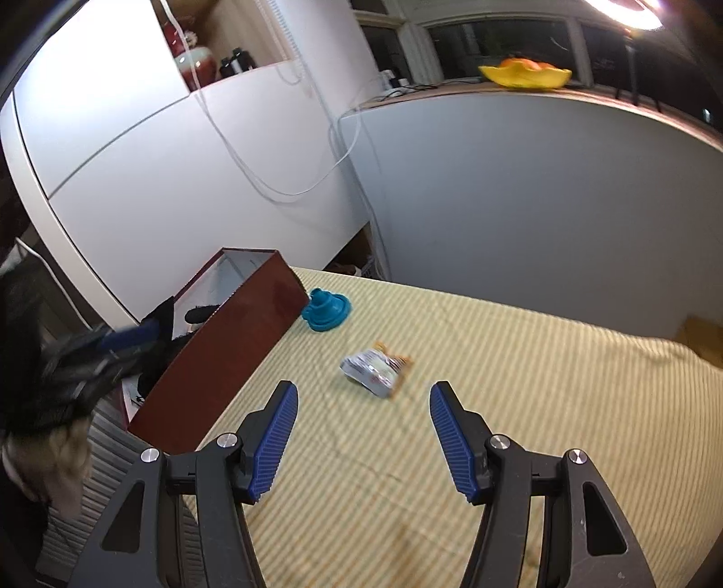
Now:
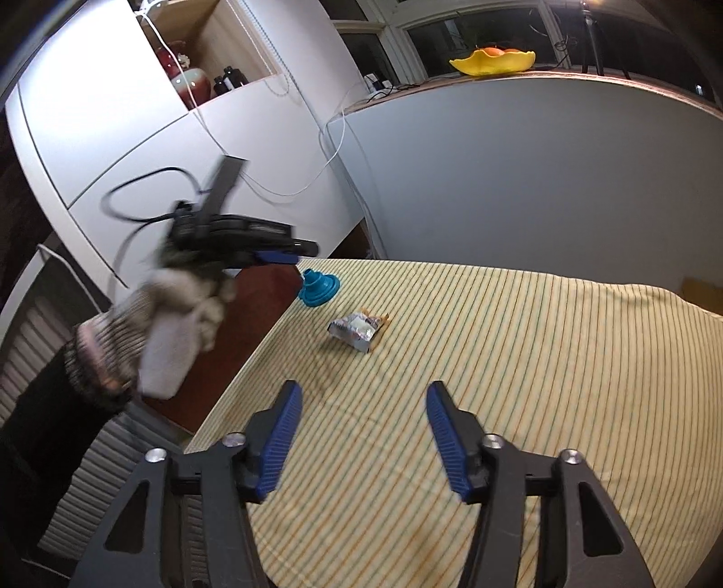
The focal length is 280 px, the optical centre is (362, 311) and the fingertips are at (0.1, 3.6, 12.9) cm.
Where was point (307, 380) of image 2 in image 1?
[316, 422]
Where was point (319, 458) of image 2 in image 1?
[334, 514]
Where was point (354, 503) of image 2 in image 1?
[373, 562]
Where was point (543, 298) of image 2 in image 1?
[575, 351]
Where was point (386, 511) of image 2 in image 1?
[408, 571]
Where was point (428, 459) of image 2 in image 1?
[453, 523]
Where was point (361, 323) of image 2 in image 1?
[381, 365]
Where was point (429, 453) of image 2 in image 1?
[455, 516]
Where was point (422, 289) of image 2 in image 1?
[447, 327]
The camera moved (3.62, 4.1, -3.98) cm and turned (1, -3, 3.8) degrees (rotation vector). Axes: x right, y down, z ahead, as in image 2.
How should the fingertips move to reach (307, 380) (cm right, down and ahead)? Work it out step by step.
Match in image 1: (316, 422)
Lens distortion: too large to triangulate
Estimated depth ≈ 30.3 cm
Right of the camera ≈ -6.1 cm
Down from the camera ≈ 7.7 cm
From the fingertips = (right, down, depth) − fingertips = (-6.1, 7.7, 30.3) − (0.1, 3.6, 12.9) = (-6.2, 4.1, 17.4) cm
Between the fingers? no
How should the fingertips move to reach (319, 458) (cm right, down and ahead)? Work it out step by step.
Match in image 1: (334, 514)
Lens distortion: too large to triangulate
Estimated depth ≈ 22.8 cm
Right of the camera ≈ -3.9 cm
Down from the camera ≈ 13.5 cm
From the fingertips = (right, down, depth) − fingertips = (-3.9, 13.5, 22.8) − (0.1, 3.6, 12.9) = (-4.0, 9.9, 9.9) cm
Between the fingers? no
